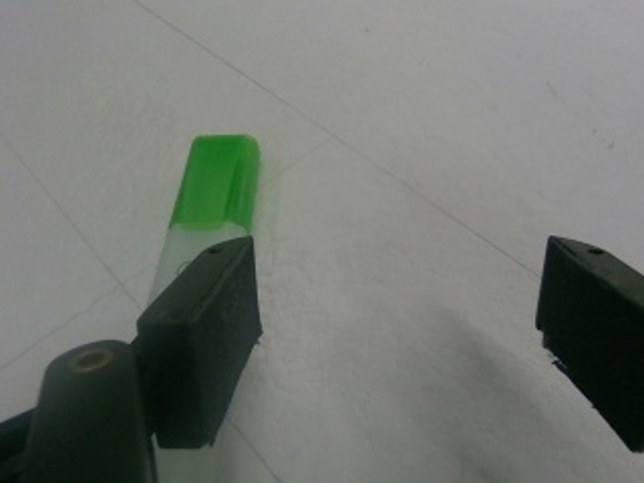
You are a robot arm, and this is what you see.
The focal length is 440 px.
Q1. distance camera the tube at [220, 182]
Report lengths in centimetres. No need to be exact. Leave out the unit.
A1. 15

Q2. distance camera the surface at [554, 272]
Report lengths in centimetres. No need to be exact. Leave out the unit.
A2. 9

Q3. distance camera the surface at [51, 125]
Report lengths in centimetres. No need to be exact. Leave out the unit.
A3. 19

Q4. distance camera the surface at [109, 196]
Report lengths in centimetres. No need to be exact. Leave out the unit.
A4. 17

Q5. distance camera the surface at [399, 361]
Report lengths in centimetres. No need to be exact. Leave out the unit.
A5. 12

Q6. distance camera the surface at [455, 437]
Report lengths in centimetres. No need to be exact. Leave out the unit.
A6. 11

